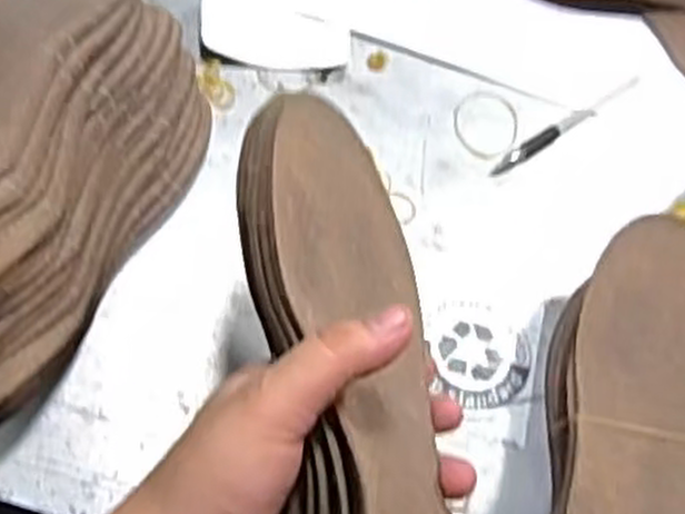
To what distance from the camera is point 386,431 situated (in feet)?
1.243

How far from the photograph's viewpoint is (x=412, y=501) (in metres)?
0.375

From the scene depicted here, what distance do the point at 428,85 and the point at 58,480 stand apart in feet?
1.168

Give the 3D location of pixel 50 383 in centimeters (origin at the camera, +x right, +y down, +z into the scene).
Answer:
(-16.8, 7.2, 48.9)

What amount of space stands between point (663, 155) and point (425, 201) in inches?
6.40

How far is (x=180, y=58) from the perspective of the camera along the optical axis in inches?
21.50

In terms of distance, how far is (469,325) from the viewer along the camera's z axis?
0.552 m

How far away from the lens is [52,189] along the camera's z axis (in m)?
0.447

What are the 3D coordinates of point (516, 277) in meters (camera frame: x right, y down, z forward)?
(0.104, 0.014, 0.573)

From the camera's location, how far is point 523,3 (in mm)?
667

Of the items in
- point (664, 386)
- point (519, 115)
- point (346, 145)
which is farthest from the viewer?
point (519, 115)

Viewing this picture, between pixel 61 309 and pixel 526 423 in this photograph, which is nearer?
pixel 61 309

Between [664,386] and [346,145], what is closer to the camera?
[346,145]

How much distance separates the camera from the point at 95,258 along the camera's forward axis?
0.487 m

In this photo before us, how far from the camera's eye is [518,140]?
0.614m

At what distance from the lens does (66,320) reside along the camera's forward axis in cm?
46.4

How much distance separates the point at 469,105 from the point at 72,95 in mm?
275

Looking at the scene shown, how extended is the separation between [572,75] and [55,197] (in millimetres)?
372

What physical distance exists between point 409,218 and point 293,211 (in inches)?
7.87

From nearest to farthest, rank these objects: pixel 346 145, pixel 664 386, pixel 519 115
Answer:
1. pixel 346 145
2. pixel 664 386
3. pixel 519 115

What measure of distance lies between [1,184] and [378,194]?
7.22 inches

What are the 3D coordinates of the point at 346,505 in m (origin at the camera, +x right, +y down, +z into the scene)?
(0.001, 0.097, 0.343)
